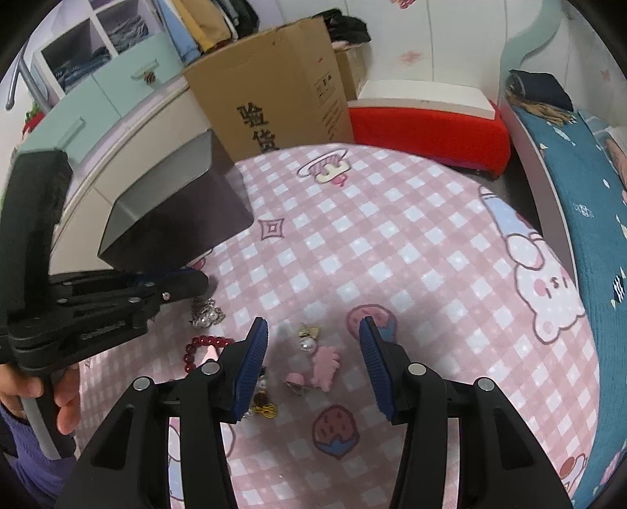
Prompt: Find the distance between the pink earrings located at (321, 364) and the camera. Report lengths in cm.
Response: about 13.1 centimeters

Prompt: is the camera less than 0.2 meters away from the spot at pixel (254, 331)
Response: yes

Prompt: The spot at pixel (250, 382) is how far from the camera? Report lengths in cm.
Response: about 8.4 centimeters

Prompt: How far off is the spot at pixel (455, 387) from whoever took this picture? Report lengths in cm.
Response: about 7.0 centimeters

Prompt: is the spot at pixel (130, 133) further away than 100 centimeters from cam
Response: no

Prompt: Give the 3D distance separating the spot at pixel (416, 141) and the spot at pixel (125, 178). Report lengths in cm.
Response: about 116.7 centimeters

